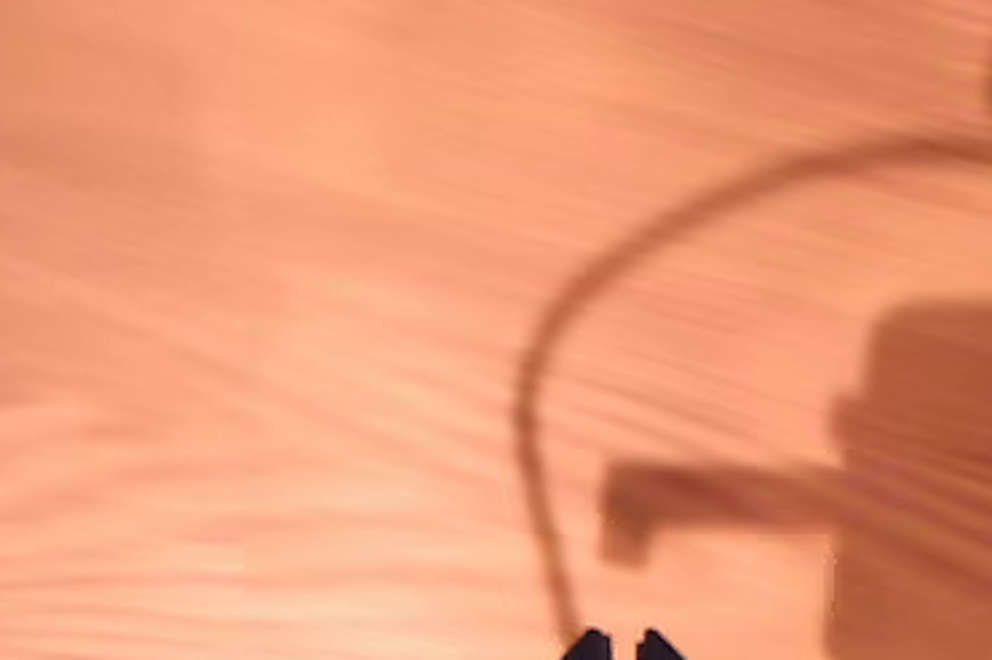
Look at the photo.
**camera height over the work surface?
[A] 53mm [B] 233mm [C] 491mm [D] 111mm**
B

